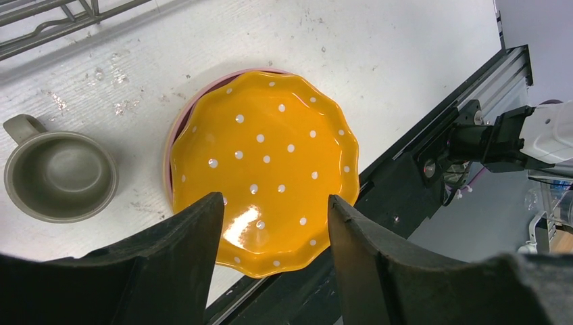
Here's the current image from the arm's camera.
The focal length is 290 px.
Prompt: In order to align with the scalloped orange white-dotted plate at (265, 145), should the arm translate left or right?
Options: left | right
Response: left

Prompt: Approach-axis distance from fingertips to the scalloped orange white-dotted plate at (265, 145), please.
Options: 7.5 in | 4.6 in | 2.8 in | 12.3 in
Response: 4.6 in

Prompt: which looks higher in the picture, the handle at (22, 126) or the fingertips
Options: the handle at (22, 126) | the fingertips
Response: the handle at (22, 126)

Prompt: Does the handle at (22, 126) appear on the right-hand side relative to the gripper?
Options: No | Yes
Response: No

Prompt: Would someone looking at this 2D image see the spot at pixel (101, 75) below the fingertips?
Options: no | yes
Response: no

